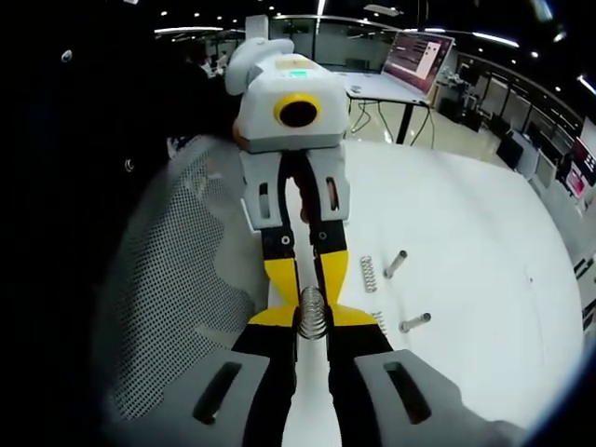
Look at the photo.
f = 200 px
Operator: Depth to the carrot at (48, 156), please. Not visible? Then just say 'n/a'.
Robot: n/a
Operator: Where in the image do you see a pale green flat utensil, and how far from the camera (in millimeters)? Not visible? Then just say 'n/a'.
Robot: n/a
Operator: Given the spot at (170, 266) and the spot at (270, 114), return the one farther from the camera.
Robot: The spot at (170, 266)
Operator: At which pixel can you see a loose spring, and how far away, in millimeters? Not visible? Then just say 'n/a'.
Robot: (368, 273), 264mm
